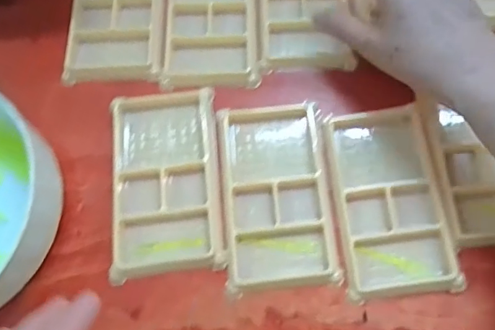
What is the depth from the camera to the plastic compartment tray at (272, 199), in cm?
34.9
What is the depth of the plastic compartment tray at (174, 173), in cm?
34.5
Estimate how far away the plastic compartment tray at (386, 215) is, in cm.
34.1
